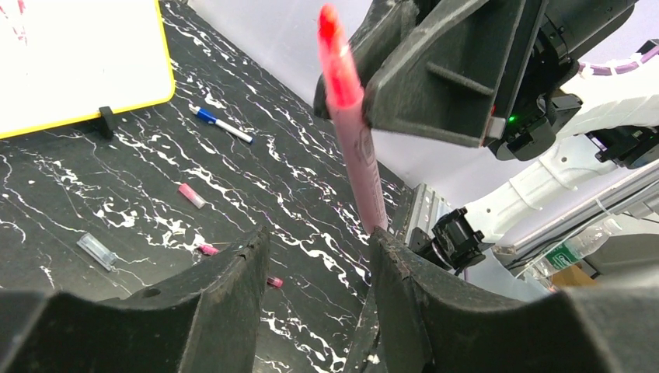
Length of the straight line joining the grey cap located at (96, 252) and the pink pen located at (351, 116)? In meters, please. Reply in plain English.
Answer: The estimated distance from the pink pen located at (351, 116) to the grey cap located at (96, 252) is 0.355 m.
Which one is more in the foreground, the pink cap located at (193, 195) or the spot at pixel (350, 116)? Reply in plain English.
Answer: The nearer to the camera, of the pink cap located at (193, 195) and the spot at pixel (350, 116), is the spot at pixel (350, 116).
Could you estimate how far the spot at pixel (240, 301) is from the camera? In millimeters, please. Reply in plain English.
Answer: Along the camera's viewing axis, the spot at pixel (240, 301) is 96 mm out.
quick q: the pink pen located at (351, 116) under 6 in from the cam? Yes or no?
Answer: Yes.
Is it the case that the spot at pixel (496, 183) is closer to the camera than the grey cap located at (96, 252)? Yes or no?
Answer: No.
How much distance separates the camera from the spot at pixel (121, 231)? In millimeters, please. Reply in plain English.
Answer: Seen from the camera, the spot at pixel (121, 231) lies at a depth of 376 mm.
